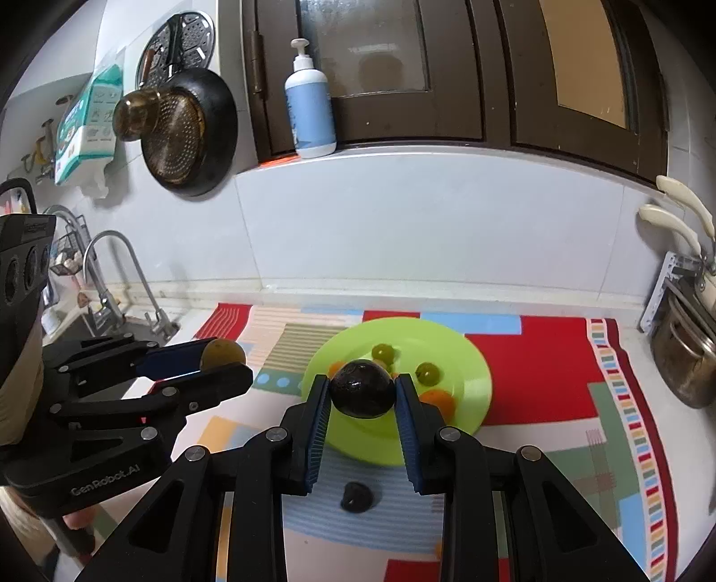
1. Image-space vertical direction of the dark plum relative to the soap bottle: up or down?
Down.
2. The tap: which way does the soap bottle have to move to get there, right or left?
Left.
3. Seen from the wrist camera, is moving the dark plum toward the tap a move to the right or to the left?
Left.
